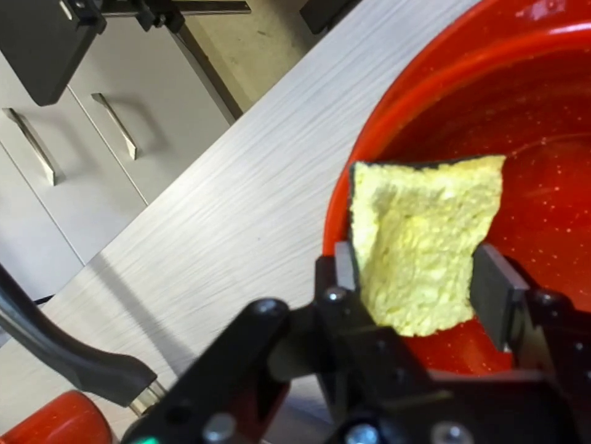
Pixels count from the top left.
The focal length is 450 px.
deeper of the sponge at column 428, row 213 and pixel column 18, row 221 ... pixel column 18, row 221
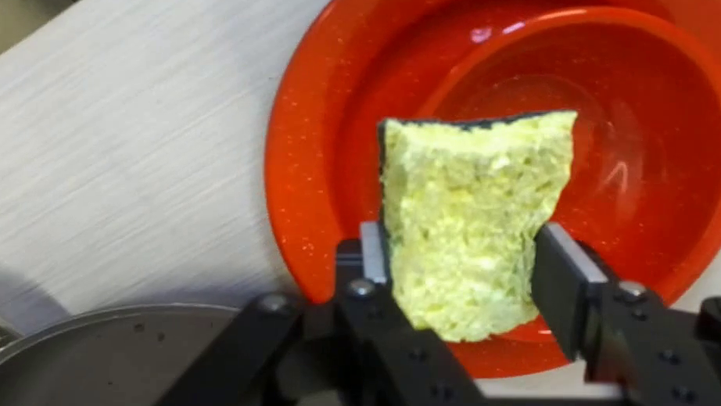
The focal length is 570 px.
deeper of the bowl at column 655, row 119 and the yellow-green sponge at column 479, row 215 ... the bowl
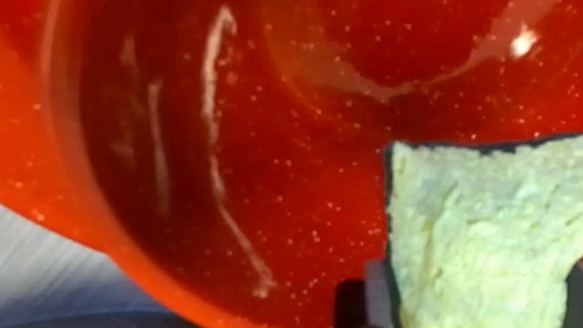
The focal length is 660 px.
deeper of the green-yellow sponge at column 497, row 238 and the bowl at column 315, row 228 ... the bowl
